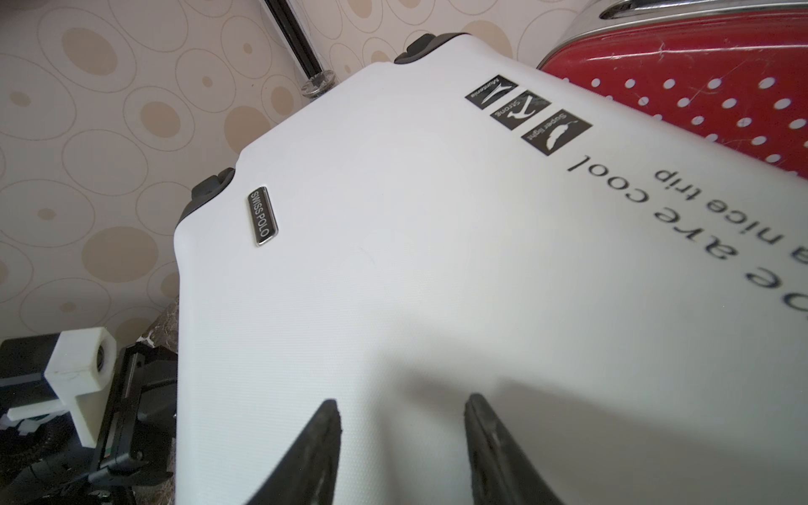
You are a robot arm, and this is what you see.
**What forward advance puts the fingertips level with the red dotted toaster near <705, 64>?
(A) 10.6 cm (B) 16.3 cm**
B

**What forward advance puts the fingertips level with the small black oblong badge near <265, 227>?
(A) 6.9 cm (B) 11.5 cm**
B

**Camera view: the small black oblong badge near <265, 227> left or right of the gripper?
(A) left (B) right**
A

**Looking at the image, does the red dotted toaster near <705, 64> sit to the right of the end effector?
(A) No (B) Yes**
B

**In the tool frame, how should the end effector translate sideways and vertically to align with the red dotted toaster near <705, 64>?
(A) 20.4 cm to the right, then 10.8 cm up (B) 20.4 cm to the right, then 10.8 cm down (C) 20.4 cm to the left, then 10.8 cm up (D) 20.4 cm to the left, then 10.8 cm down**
A

